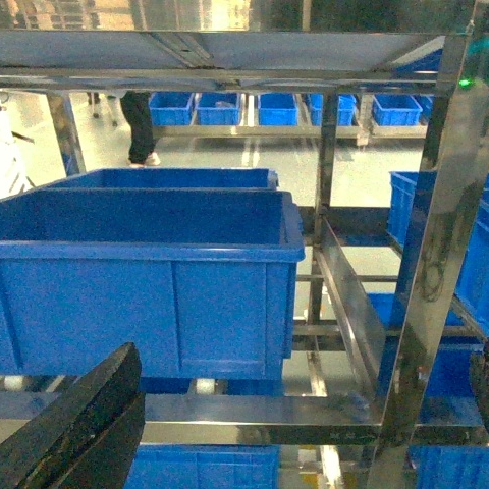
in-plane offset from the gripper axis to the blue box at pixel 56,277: Left 23.8 cm, down 17.1 cm.
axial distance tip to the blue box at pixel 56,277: 28.8 cm.
